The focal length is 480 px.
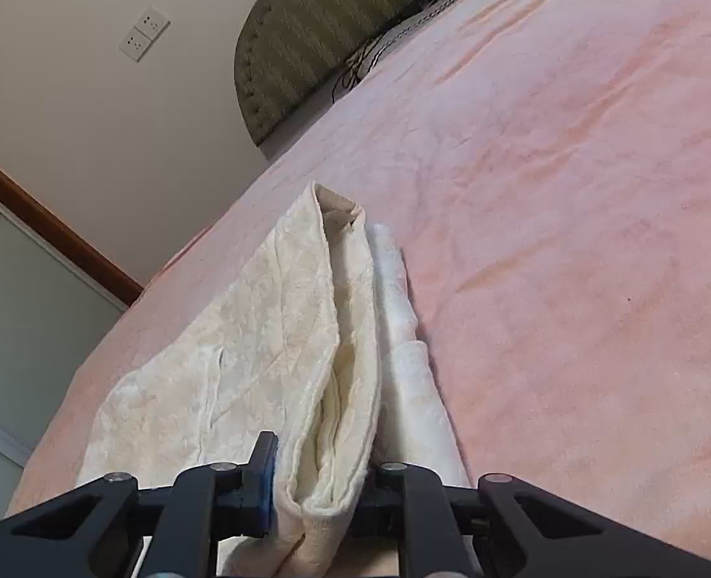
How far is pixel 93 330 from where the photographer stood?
1.495m

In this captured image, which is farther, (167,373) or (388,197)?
(388,197)

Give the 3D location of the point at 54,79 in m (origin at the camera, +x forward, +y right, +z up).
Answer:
(1.311, -1.015, 0.760)

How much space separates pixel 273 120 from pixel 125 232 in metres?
0.704

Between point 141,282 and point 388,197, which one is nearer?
point 388,197

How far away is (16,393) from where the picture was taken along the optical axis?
42.82 inches

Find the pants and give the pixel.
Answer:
(305, 365)

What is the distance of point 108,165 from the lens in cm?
149.4

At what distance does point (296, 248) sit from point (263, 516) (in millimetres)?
131

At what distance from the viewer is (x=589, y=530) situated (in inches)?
2.65

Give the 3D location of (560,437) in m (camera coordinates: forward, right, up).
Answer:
(0.116, 0.056, -0.038)

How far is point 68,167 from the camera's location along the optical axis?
1483 millimetres

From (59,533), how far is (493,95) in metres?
0.334

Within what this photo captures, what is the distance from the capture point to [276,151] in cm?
150.9

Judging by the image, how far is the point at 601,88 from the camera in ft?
0.701

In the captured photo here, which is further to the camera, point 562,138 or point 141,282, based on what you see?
point 141,282

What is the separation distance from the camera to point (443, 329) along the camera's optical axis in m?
0.183

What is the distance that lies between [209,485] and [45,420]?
1.374 meters
